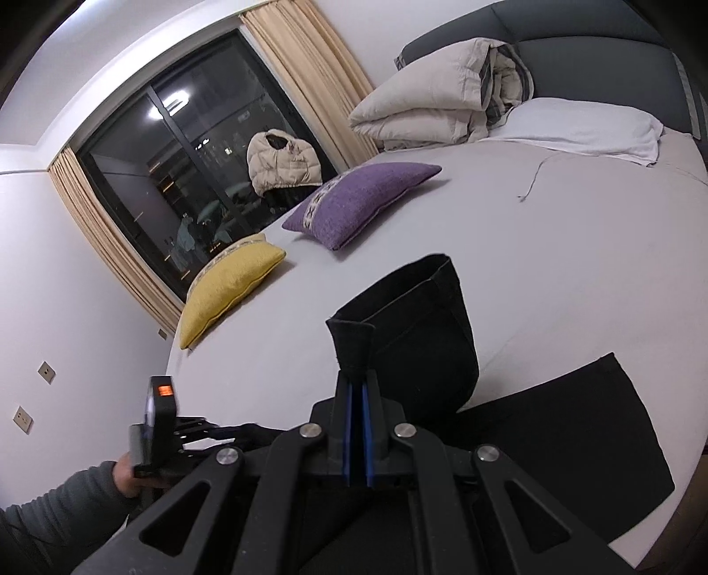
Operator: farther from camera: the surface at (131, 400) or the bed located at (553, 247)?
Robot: the surface at (131, 400)
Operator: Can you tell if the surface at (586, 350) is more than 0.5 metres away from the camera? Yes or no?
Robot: no
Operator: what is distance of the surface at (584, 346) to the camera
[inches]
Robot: approx. 8.6 inches
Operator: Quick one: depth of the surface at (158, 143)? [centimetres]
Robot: approx. 184.1 centimetres
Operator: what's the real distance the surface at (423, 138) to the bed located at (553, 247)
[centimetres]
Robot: approx. 105.6 centimetres
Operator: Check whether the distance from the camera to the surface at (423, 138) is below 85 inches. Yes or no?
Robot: yes
